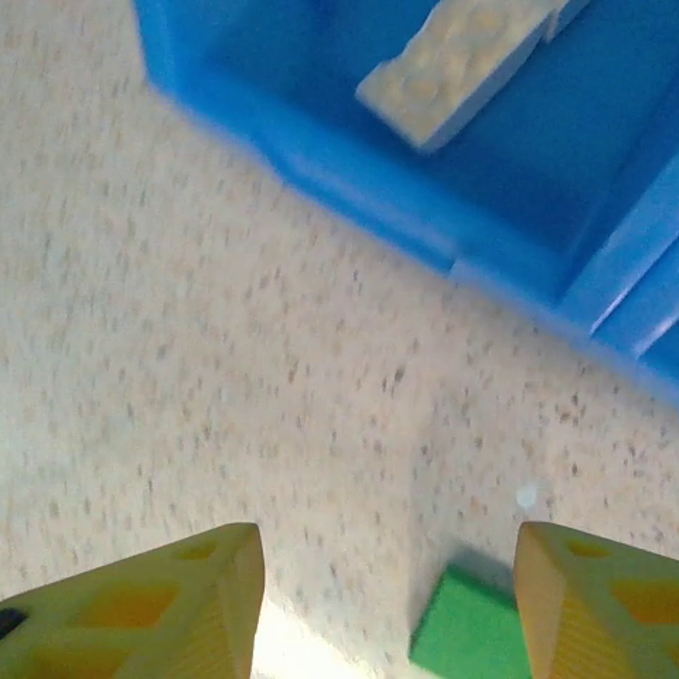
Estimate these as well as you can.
[request] Estimate the gripper-frame move that brings the fingertips to the green lego at 470,628. Report lengths in cm. A rough figure will do. Return JSON. Use signs: + is right and down and forward.
[reply] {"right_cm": 3, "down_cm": 9, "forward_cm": 5}
